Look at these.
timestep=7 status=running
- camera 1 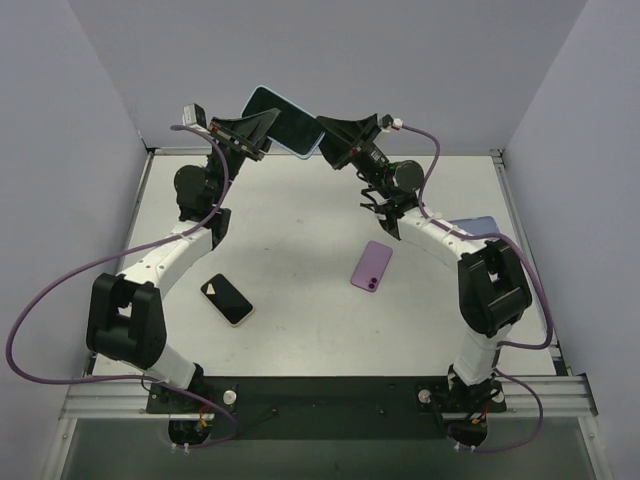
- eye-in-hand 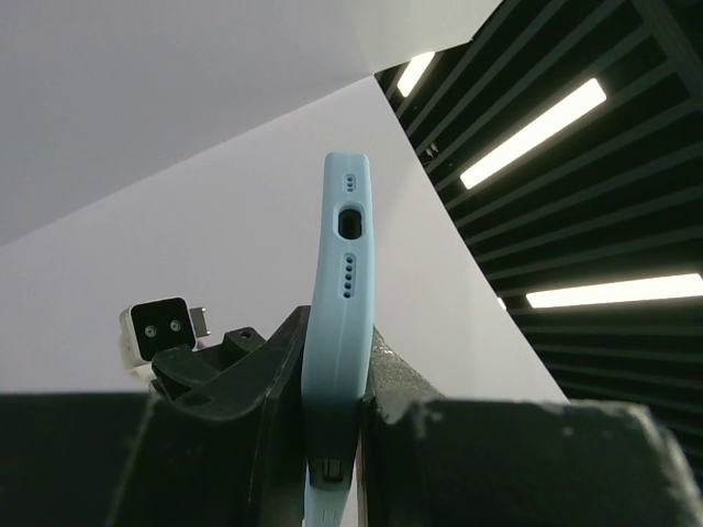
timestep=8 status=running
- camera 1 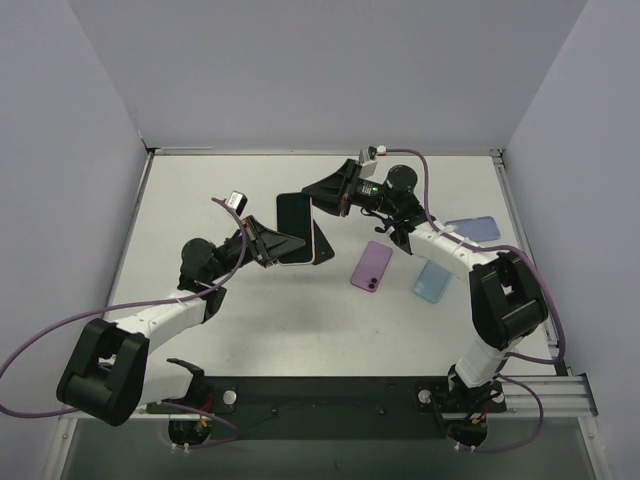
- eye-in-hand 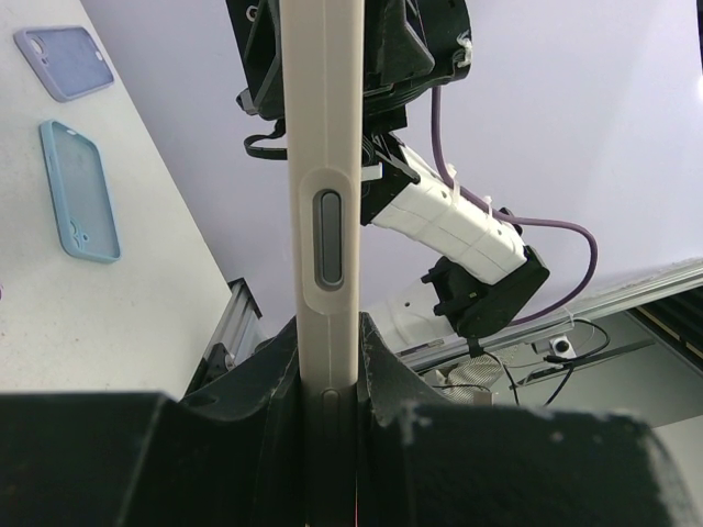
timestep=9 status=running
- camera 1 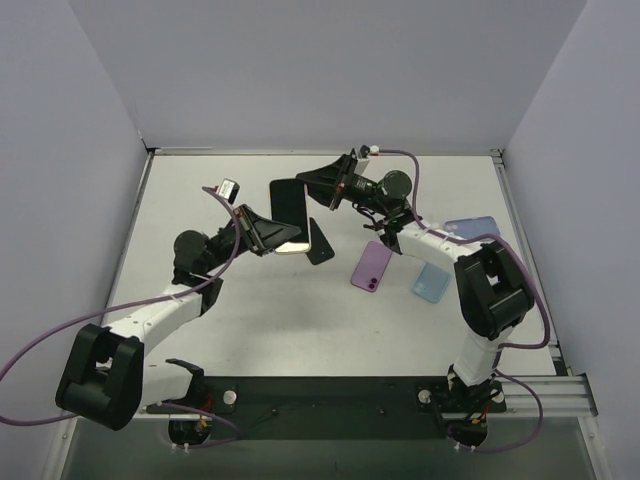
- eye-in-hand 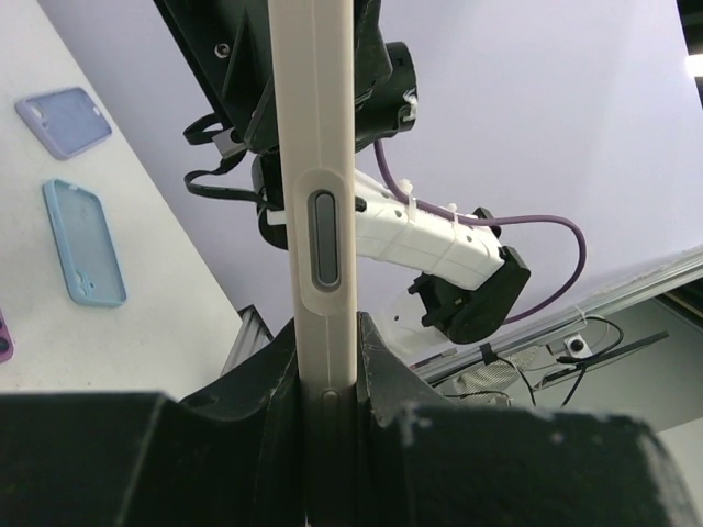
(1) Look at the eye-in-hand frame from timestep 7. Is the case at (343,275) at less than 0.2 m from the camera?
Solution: Yes
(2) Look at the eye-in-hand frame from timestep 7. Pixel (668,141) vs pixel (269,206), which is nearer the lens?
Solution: Pixel (269,206)
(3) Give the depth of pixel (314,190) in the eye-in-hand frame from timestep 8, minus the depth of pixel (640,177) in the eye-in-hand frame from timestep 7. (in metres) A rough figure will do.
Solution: -1.6 m
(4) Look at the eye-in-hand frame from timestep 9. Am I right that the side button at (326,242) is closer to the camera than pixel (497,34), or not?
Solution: Yes
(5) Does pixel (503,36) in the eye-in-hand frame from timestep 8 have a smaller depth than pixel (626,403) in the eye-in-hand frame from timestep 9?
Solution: Yes
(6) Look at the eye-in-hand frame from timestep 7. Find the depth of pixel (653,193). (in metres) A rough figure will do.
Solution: 1.7 m
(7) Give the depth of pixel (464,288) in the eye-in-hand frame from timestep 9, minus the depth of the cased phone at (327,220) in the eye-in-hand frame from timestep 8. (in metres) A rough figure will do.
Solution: 0.4 m
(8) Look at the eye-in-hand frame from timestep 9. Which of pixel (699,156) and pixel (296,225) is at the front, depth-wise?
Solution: Pixel (296,225)
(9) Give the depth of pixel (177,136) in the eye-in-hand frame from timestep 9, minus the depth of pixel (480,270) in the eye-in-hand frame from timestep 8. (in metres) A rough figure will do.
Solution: 0.3 m
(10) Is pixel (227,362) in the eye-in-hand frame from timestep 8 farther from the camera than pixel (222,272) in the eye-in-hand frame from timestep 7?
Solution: No
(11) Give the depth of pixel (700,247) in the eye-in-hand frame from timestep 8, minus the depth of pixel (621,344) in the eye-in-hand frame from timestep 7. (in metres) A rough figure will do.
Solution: -1.4 m
